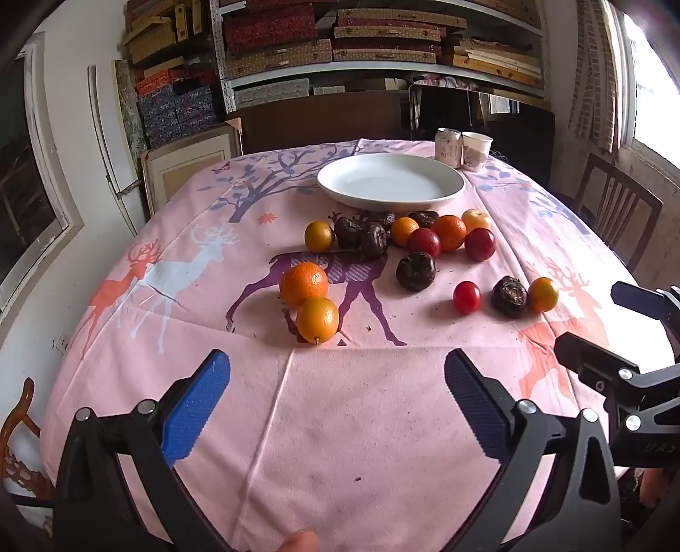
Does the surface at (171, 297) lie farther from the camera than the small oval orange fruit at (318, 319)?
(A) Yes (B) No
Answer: A
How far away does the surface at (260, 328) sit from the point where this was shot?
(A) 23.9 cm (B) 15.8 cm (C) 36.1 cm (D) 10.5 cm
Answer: A
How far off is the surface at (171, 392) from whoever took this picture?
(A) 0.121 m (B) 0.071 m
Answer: B
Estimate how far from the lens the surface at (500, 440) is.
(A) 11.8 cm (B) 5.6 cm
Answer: B
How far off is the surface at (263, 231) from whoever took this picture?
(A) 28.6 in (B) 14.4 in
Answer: B
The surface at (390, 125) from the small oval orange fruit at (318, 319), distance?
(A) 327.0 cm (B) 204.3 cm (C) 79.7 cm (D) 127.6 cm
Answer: D
